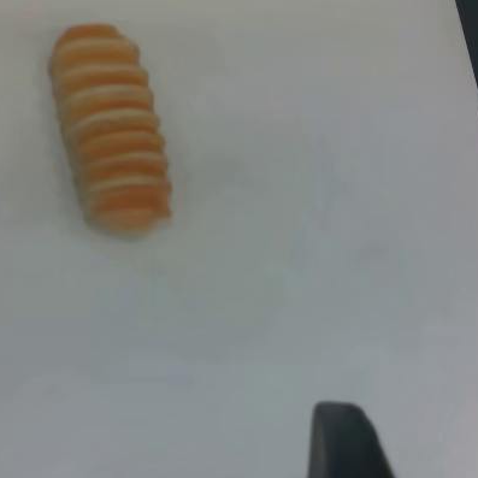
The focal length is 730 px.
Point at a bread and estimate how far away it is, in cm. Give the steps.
Pixel: (110, 127)
Edge pixels: (63, 141), (158, 116)
Size in pixels = sqrt((158 - 63)**2 + (141 - 116)**2) = 98 px
True size ~ 6.4 cm
Depth = focal length * true size / size in pixels = 730 * 6.4 / 98 = 47.7 cm
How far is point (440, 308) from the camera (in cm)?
48.7
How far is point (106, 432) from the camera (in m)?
0.445
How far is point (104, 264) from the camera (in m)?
0.477
